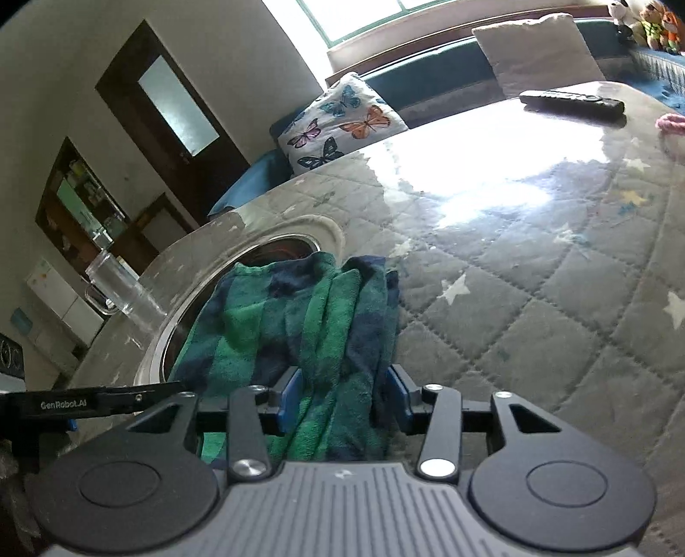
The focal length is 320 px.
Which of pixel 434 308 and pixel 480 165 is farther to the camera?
pixel 480 165

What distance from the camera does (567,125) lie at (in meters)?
0.274

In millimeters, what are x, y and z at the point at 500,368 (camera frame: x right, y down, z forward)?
(78, 43, 140)

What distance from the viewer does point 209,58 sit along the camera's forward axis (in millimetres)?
1658

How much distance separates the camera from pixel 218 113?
195.6 cm

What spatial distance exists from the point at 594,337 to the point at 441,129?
15.62 inches

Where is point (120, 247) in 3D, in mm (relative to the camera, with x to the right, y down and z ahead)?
(-1872, -289, 2246)

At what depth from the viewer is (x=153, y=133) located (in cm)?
230.8

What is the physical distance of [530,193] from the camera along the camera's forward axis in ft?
0.736

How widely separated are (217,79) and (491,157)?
2.171 metres

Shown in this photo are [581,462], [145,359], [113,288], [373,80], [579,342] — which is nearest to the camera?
[581,462]

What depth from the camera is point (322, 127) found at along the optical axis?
5.005ft

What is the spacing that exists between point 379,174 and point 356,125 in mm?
1229

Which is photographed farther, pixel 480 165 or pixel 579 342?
pixel 480 165

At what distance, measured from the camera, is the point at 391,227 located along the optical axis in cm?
28.9

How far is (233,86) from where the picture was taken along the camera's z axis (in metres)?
1.800

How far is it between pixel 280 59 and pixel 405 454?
2.136 m

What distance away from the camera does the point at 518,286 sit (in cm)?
16.9

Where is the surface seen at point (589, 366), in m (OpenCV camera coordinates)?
(0.115, 0.039, 0.113)

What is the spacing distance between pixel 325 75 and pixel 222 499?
2315 mm

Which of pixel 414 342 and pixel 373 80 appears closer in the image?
pixel 414 342

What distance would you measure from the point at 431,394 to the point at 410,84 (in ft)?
5.827

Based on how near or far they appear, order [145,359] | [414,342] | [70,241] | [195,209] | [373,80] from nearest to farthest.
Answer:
[414,342] < [145,359] < [373,80] < [195,209] < [70,241]
